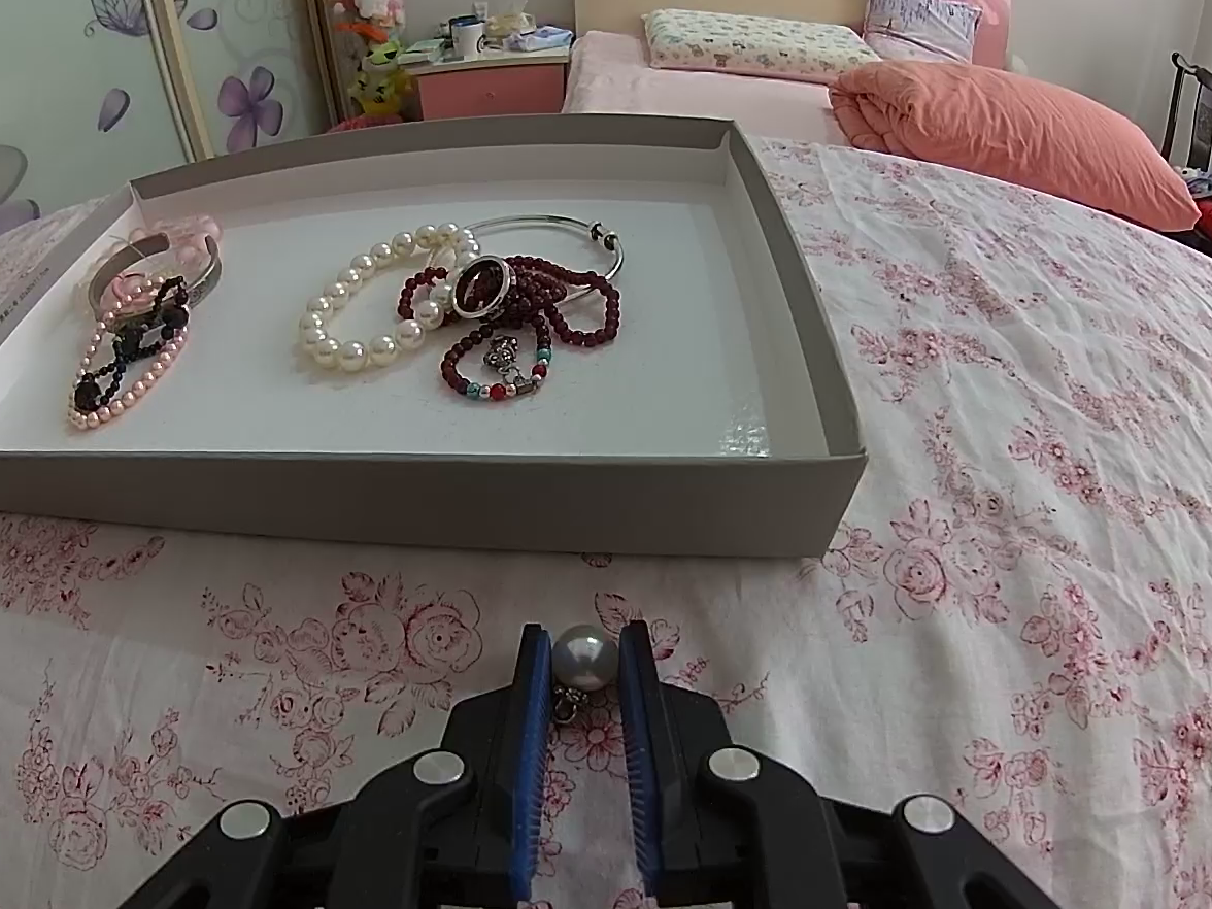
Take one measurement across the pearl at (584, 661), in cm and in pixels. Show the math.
Actual size ≈ 1.3 cm
Edge pixels: (584, 625), (584, 691)
Size in pixels = 691 − 625 = 66 px
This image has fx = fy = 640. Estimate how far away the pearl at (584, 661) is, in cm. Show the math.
Distance from the camera = focal length × actual size ÷ size in pixels = 640 × 1.3 ÷ 66 = 12.6 cm
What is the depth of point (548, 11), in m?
1.64
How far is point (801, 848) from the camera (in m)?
0.06
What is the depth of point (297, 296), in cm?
21.6
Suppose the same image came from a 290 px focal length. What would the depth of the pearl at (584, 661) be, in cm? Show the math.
Distance from the camera = focal length × actual size ÷ size in pixels = 290 × 1.3 ÷ 66 = 5.7 cm
